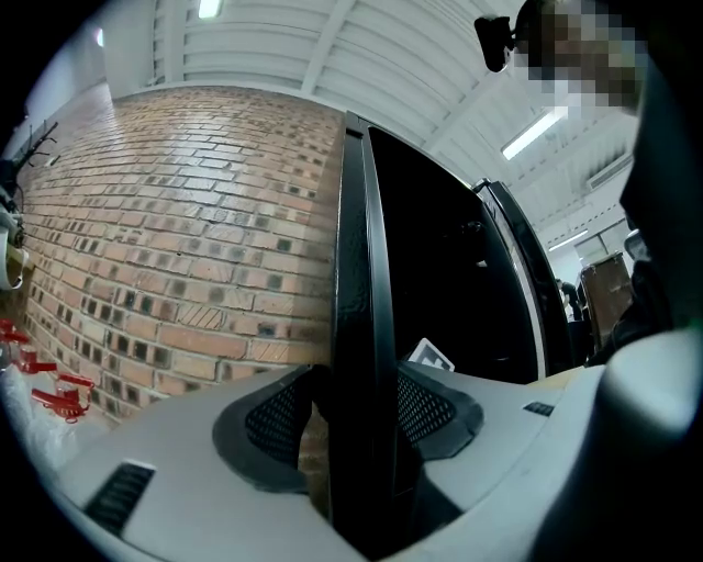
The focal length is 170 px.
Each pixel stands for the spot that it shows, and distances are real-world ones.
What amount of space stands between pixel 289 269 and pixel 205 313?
239 mm

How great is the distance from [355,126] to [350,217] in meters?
0.15

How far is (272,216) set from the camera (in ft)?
1.54

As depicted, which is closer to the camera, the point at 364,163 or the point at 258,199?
the point at 364,163

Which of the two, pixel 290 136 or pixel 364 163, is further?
pixel 290 136

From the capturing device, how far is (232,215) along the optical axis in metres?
0.42

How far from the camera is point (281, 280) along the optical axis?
0.42m

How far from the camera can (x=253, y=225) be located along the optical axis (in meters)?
0.43

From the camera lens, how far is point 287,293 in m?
0.41

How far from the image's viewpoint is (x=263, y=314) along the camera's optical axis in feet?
1.22

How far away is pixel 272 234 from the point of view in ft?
1.48

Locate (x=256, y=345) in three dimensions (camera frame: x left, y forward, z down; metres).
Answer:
(0.223, 0.342, 0.157)

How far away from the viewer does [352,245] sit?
0.10m

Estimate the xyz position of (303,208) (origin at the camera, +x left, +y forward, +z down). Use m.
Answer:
(0.163, 0.526, -0.239)

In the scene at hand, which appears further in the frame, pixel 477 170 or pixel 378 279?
pixel 477 170

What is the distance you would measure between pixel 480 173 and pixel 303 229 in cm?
280.5

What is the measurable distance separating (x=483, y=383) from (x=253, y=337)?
41.9 centimetres
